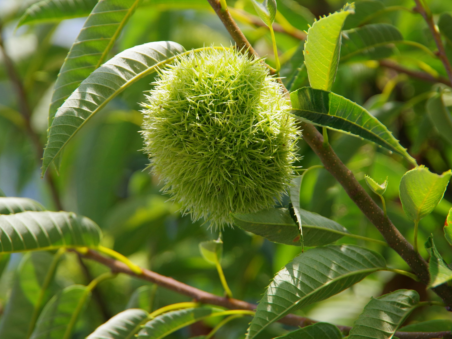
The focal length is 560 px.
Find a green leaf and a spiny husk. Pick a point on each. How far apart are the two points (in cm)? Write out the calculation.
Green leaf: pixel (8, 239), depth: about 25.8 cm
Spiny husk: pixel (219, 135), depth: about 22.9 cm
Difference in the image plane: about 10.8 cm
Depth difference = 25.8 - 22.9 = 2.9 cm
Total distance = sqrt(difference in the image plane^2 + depth difference^2) = sqrt(10.8^2 + 2.9^2) = 11.2 cm
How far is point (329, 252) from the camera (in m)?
0.238
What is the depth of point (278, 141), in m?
0.233
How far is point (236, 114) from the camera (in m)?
0.232
